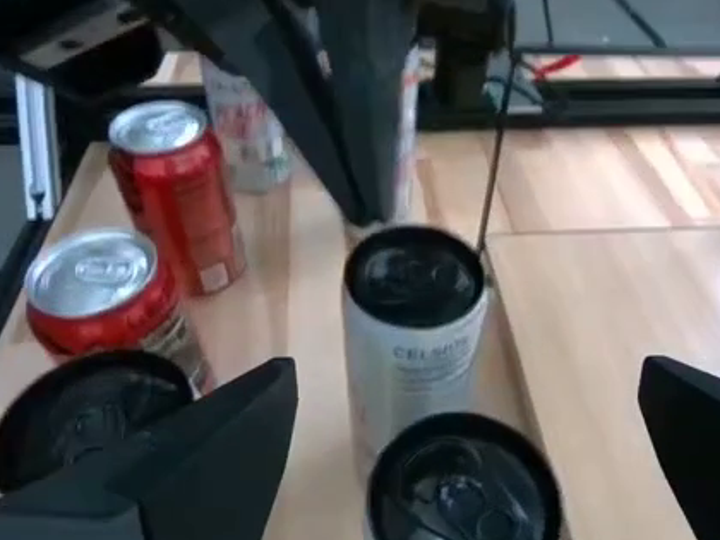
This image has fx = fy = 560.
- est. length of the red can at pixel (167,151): 12.8 centimeters
